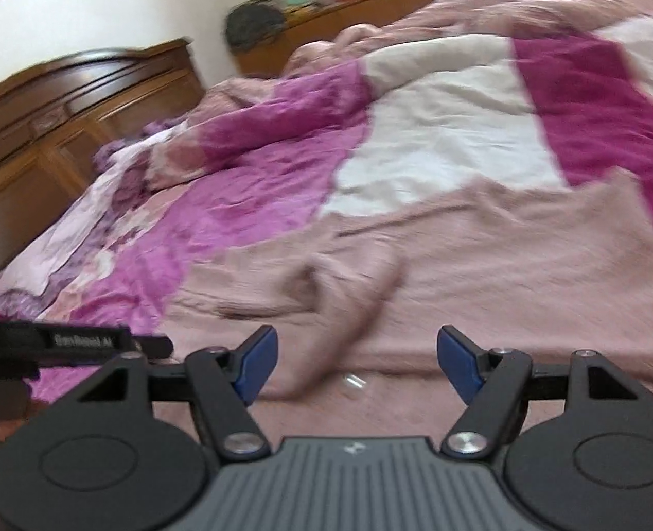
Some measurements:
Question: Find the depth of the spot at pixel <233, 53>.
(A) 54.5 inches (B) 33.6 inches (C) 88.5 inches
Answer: C

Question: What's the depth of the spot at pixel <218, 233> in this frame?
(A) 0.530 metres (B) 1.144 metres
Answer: A

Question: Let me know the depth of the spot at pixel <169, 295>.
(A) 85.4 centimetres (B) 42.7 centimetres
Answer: B

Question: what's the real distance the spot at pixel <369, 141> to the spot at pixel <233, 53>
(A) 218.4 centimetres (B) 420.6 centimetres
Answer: A

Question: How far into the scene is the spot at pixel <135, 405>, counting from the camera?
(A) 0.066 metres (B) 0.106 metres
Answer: A

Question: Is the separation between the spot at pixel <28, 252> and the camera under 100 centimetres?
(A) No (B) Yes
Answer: B

